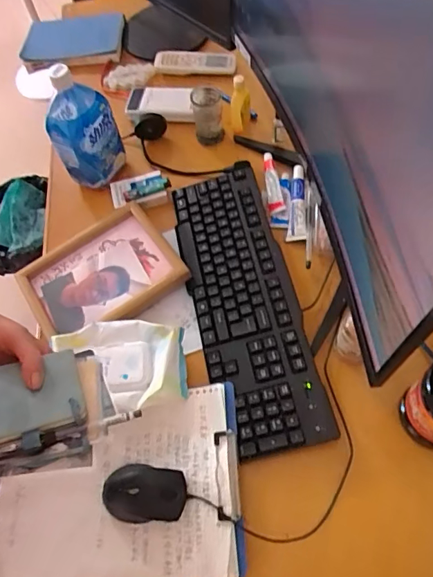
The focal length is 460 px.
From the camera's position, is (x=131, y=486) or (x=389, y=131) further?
(x=389, y=131)

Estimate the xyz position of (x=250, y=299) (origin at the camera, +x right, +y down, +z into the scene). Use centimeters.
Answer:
(4.8, 1.5, 64.4)

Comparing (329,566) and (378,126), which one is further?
(378,126)

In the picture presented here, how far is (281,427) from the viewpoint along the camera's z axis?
55.6 centimetres

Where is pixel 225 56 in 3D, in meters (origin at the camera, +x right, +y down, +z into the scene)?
(0.018, -0.489, 0.960)

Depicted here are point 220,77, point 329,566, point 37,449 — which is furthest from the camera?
point 220,77

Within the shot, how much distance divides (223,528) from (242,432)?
0.11m

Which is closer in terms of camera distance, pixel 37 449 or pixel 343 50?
pixel 37 449

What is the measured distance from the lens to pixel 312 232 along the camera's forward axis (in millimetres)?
713

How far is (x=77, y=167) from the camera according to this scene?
75.7 centimetres

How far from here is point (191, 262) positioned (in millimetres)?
695

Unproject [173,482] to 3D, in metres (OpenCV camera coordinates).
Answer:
(-0.050, 0.230, 0.540)

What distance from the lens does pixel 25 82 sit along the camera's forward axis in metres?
2.25

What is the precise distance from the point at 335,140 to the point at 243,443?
80.8 cm

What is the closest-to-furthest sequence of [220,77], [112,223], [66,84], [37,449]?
[37,449], [66,84], [112,223], [220,77]

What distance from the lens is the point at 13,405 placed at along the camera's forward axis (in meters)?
0.45

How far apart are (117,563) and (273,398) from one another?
0.26 metres

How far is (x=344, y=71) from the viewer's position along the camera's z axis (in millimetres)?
976

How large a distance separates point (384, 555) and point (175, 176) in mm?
634

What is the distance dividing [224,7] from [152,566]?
1418 mm

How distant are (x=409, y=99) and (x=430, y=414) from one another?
28.76 inches

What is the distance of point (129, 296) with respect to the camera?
68.0 cm

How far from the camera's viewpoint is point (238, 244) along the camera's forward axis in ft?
2.28
